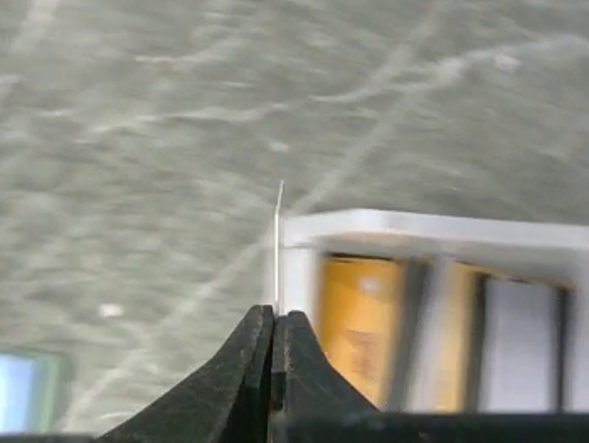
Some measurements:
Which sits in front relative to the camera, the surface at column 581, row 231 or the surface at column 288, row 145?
surface at column 581, row 231

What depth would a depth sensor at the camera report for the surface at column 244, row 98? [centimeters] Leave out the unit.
38.3

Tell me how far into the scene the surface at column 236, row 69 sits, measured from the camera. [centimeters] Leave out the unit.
38.6

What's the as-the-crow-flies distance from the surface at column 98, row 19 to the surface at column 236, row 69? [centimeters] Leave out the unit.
8.7

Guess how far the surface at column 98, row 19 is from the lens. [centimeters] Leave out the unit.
39.1

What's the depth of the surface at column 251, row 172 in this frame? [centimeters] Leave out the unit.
37.7

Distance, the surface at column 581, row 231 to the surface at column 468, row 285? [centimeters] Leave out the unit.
7.0

